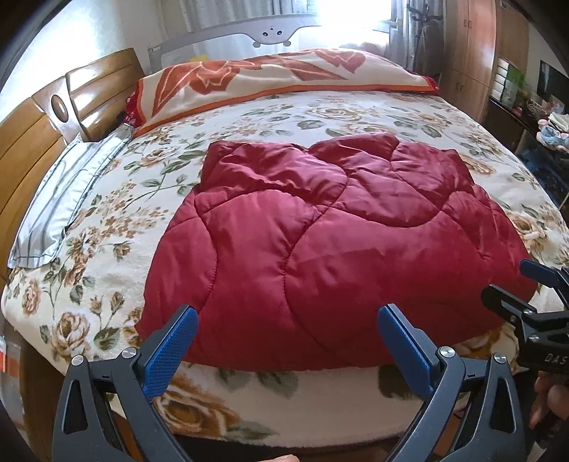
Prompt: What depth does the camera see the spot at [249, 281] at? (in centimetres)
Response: About 16.9 cm

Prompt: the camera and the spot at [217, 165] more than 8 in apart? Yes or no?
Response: Yes

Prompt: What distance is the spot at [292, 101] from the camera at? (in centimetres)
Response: About 69.5 cm

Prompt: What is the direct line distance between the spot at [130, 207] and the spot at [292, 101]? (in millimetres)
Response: About 648 mm

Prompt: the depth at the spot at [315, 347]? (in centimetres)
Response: About 15.3 cm

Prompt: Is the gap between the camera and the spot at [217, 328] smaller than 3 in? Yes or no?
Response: No

